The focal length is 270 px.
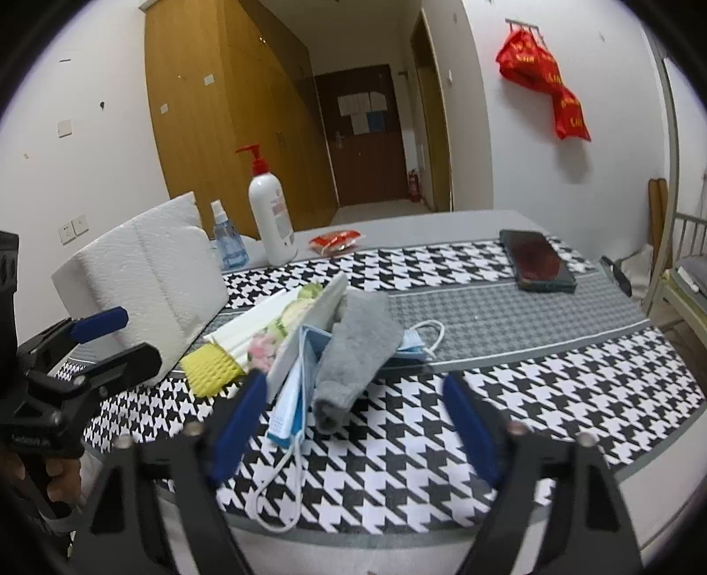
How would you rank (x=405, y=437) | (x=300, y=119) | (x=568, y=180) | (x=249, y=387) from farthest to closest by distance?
(x=300, y=119) > (x=568, y=180) > (x=405, y=437) > (x=249, y=387)

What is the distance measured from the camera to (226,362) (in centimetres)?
22.0

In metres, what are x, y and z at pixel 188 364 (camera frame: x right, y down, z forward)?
(-0.161, 0.062, 0.223)

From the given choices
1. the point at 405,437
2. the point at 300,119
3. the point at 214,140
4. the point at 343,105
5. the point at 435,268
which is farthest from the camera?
the point at 343,105

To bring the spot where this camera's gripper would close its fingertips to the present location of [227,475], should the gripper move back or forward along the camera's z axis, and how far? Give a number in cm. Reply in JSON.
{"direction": "back", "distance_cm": 6.7}

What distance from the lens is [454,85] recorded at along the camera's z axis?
1191 millimetres

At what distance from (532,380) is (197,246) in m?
0.371

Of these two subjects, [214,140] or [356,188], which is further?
[356,188]

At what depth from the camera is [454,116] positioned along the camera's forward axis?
54.48 inches

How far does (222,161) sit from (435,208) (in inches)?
86.48

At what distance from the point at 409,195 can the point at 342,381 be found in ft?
12.389

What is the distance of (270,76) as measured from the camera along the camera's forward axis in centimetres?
150.7

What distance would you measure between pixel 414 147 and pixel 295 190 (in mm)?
2153

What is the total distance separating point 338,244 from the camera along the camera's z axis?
40.5 cm

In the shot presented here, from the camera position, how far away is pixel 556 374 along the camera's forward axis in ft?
0.527

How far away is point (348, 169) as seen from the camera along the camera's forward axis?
11.589ft

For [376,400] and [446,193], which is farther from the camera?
[446,193]

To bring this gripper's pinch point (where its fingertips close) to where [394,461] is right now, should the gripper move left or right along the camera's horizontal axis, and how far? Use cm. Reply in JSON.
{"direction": "right", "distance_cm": 2.3}

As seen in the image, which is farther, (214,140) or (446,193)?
(446,193)

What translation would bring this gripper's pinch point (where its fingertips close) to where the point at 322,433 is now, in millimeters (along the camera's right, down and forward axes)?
(-21, 48, 29)

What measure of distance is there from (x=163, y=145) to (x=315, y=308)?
1.778 metres

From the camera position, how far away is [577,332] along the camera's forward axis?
187 millimetres

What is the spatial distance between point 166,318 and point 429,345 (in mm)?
267

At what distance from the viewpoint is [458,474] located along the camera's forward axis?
125 mm

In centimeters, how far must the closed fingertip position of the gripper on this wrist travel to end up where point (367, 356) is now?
2.6

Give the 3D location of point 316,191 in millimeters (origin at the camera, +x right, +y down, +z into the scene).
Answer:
(-405, -1164, 2700)

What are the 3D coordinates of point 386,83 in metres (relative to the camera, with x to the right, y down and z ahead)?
(0.434, -2.925, 2.769)
